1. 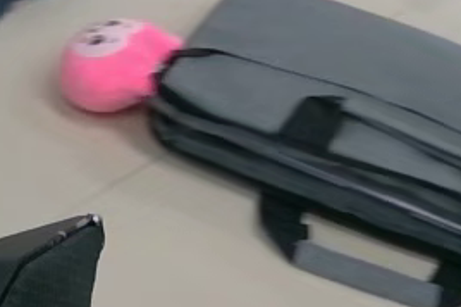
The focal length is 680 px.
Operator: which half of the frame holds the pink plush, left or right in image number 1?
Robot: Left.
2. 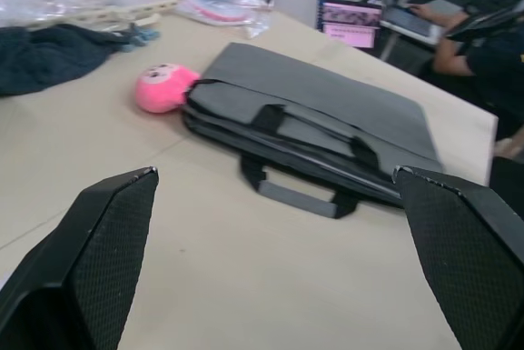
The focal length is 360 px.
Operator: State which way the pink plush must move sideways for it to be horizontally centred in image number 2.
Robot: Right.
